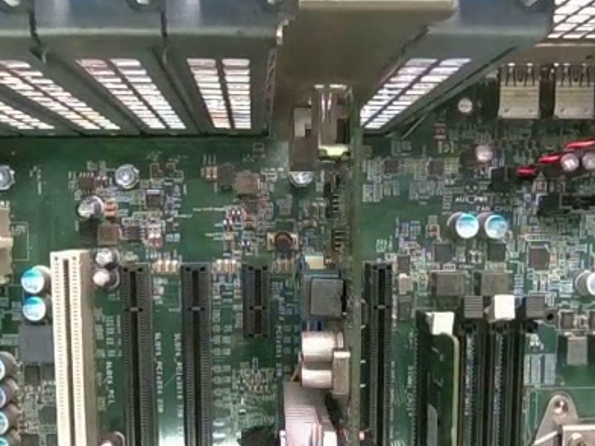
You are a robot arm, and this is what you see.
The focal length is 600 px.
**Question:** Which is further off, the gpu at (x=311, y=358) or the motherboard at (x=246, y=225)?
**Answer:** I think the motherboard.

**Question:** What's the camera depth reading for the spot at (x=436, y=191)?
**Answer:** The spot at (x=436, y=191) sits about 0.209 m away.

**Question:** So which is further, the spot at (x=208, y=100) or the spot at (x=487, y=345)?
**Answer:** The farther one is the spot at (x=487, y=345).

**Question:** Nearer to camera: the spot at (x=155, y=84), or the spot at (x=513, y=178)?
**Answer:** The spot at (x=155, y=84) is the nearer one.

